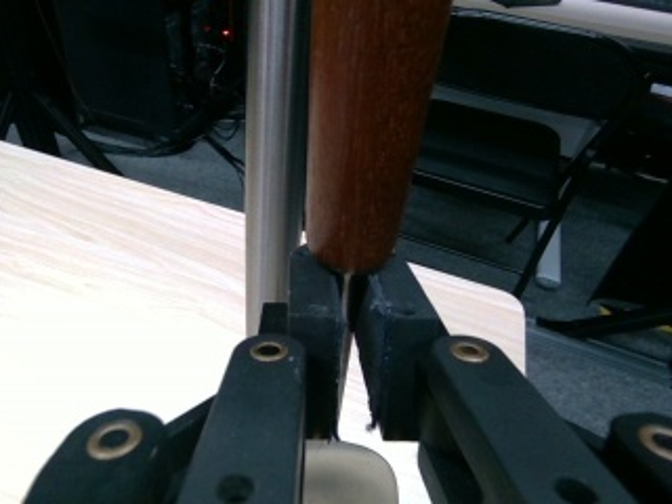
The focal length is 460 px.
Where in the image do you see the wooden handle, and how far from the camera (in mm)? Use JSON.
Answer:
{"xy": [368, 127], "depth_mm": 73}

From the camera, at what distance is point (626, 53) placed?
79.9 centimetres

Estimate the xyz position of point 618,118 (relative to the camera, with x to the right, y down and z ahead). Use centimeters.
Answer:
(53.7, -25.5, 91.0)

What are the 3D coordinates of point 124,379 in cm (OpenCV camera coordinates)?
(-17.8, 10.7, 37.1)

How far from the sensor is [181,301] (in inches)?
17.33

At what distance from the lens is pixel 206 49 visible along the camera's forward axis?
1784mm

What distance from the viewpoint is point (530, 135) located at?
1271mm

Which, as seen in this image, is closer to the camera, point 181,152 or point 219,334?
point 219,334

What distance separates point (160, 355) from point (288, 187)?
1.034 feet

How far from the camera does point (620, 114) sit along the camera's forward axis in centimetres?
89.9

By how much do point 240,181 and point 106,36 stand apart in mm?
657

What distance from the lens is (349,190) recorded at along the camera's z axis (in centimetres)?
8.0

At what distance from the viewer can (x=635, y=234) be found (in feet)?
3.719

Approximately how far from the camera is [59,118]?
1485 mm

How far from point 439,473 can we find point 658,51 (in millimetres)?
1068

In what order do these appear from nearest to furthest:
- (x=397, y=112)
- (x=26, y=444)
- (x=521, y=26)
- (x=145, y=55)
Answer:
1. (x=397, y=112)
2. (x=26, y=444)
3. (x=521, y=26)
4. (x=145, y=55)

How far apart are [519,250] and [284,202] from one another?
1581mm

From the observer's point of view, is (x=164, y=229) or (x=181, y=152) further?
(x=181, y=152)
